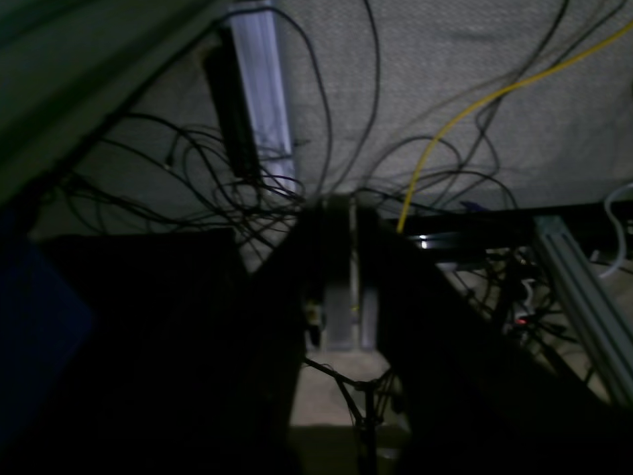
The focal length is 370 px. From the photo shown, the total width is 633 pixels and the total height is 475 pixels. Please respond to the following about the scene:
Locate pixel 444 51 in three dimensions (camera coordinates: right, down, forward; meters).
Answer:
(0.195, -0.282, 0.543)

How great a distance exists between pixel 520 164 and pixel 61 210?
930 mm

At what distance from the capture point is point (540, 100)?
1.893 ft

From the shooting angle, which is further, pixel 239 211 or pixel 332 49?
pixel 239 211

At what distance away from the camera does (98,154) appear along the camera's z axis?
28.35 inches

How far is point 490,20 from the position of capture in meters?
0.508

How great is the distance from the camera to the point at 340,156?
26.69 inches

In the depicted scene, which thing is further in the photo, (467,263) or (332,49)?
(467,263)

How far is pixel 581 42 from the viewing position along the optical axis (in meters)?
0.515

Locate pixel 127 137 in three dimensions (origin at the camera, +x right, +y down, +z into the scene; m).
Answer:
(-0.336, -0.178, 0.691)

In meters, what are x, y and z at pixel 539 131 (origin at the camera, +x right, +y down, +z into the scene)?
(0.393, -0.187, 0.613)

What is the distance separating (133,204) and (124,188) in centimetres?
4.1

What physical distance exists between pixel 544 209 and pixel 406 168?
0.314 meters

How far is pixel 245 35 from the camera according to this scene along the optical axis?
1.737ft

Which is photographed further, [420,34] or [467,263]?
[467,263]

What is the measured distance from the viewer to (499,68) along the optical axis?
55.2cm

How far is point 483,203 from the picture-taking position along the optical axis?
2.378 feet

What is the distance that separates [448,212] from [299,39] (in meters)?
0.433

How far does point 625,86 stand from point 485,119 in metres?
0.224

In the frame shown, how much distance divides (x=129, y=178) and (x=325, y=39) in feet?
1.512

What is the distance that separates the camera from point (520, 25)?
1.671 ft
